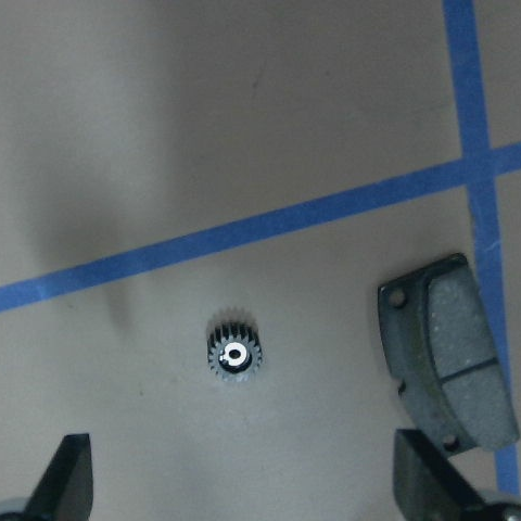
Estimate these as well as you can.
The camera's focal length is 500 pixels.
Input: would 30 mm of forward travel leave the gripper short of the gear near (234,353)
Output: Yes
